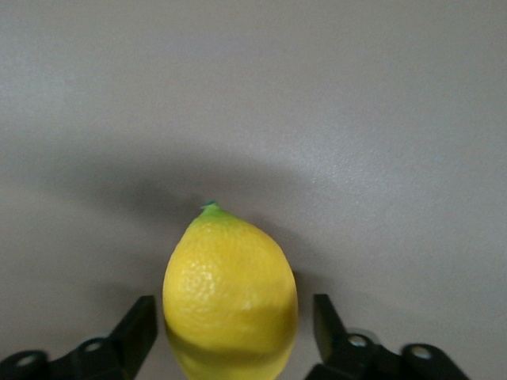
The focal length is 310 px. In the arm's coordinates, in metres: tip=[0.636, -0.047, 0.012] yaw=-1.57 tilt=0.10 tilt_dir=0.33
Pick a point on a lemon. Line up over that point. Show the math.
Lemon: pixel (230, 297)
Where the gripper would land: (235, 302)
Gap right in the image ≈ 0.002 m
Gap up in the image ≈ 0.019 m
Image right, in the arm's axes = (cos(yaw), sin(yaw)) = (cos(-1.57), sin(-1.57)) = (0.001, -1.000)
Image up, in the arm's axes = (-sin(yaw), cos(yaw)) = (1.000, 0.001)
Move = gap right * image right + gap up * image up = 0.002 * (0.001, -1.000) + 0.019 * (1.000, 0.001) = (0.019, -0.002) m
Goal = tip + move = (0.636, -0.047) + (0.019, -0.002) = (0.655, -0.049) m
Distance to move = sqrt(0.019^2 + (-0.002)^2) = 0.019 m
Lined up already (within 0.02 m)? 0.019 < 0.02, so yes
